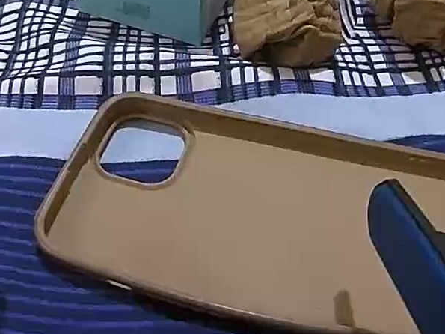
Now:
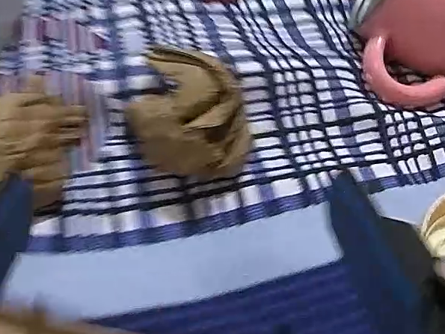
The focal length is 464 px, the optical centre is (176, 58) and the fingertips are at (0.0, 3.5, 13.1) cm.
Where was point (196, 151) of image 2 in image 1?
[441, 13]
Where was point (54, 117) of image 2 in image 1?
out of view
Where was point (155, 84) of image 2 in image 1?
out of view
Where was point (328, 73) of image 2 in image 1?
out of view
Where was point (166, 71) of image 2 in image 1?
out of view
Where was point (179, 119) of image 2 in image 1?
out of view
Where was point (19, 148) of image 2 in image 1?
out of view
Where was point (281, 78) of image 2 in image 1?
out of view
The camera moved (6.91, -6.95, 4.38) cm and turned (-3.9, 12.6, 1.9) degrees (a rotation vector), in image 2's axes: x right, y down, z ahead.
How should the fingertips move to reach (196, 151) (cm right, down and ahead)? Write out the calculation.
Match in image 1: (441, 13)
Lens distortion: noticeable, but triangulation still works here
Without the rotation = (441, 13) rotated by (3.9, -12.6, -1.9) degrees = (319, -20)
Disparity in y = -20 − 151 = -171 px
Pixels from centre = -20 − 58 = -78 px
Depth = (focal length × move down − pixels from centre × move ahead) / disparity = (464 × (-6.95) − (-78) × 4.38) / (-171) = (-3224.8 − (-341.64)) / (-171) = -2883.16 / (-171) = 16.9 cm
Right of the camera = (x − centre x) × depth / focal length = (196 − 176) × 16.9 / 464 = 0.7 cm
Down from the camera = (y − centre y) × depth / focal length = (151 − 58) × 16.9 / 464 = 3.4 cm
Offset = (right, down, depth) − fingertips = (0.7, 3.4, 16.9) − (0.0, 3.5, 13.1) = (0.7, -0.1, 3.8) cm
If I closed now, would that point be between the fingertips? no
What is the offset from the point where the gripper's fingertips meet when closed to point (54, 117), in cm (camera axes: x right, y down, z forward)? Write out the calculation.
Match in image 1: out of view, so can't triangulate
Depth ≈ 16.4 cm
Right of the camera ≈ -4.5 cm
Down from the camera ≈ 2.2 cm
Offset = (right, down, depth) − fingertips = (-4.5, 2.2, 16.4) − (0.0, 3.5, 13.1) = (-4.5, -1.3, 3.3) cm
If I closed now, would that point be between the fingertips? no
